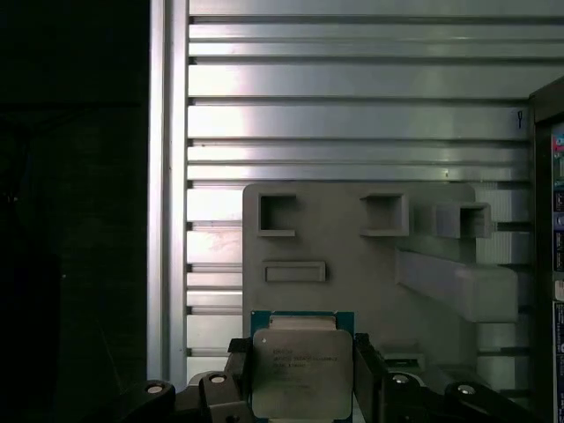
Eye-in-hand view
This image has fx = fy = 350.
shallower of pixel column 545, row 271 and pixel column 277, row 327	pixel column 277, row 327
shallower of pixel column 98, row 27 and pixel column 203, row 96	pixel column 203, row 96
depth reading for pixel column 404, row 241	32.5 centimeters
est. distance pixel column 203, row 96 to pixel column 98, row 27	111.0 centimeters
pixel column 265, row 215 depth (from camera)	31.7 centimeters
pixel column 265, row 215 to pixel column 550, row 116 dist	26.1 centimeters
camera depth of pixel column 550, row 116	29.9 centimeters
